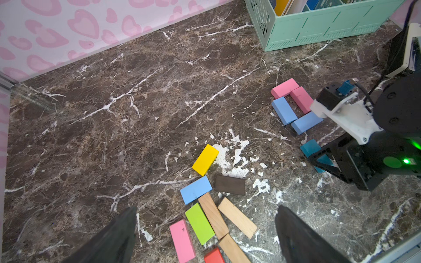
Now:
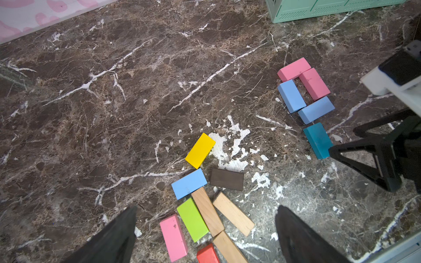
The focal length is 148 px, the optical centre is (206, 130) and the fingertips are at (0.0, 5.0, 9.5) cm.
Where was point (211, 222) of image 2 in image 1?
[217, 225]
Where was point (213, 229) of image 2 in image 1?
[219, 231]
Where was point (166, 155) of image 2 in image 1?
[175, 165]
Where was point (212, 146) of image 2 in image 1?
[215, 155]
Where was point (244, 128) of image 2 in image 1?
[244, 139]
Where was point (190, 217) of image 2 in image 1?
[197, 221]
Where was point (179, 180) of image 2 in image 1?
[186, 186]
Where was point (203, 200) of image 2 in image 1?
[208, 205]
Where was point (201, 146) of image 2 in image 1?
[206, 155]
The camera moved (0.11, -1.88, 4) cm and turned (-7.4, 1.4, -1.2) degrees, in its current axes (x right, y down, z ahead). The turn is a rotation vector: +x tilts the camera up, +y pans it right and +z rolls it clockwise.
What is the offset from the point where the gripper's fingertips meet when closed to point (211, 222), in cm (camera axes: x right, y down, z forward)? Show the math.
Match in image 1: (217, 225)
Lens distortion: small
Corrected for the turn = (217, 225) rotated by (7.4, -1.4, 1.2) degrees = (211, 200)
Shift in y = 200 - 222 = -22 px
Pixels from centre = 200 - 130 = 70 px
Depth = (focal length * move down - pixels from centre * move ahead) / shift = (148 * (-1.88) - 70 * 4) / (-22) = (-278.24 - 280) / (-22) = -558.24 / (-22) = 25.4 cm
Right of the camera ~ 1.0 cm
Down from the camera ~ 14.8 cm
From the fingertips = (right, down, depth) - fingertips = (1.0, 14.8, 25.4) - (0.0, 5.0, 9.5) = (1.0, 9.8, 15.9) cm
Between the fingers? no
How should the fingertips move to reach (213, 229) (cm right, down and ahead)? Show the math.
Match in image 1: (219, 231)
Lens distortion: small
Corrected for the turn = (219, 231) rotated by (7.4, -1.4, 1.2) degrees = (213, 205)
Shift in y = 205 - 229 = -24 px
Pixels from centre = 205 - 130 = 75 px
Depth = (focal length * move down - pixels from centre * move ahead) / shift = (148 * (-1.88) - 75 * 4) / (-24) = (-278.24 - 300) / (-24) = -578.24 / (-24) = 24.1 cm
Right of the camera ~ 1.3 cm
Down from the camera ~ 15.1 cm
From the fingertips = (right, down, depth) - fingertips = (1.3, 15.1, 24.1) - (0.0, 5.0, 9.5) = (1.3, 10.1, 14.6) cm
Between the fingers? no
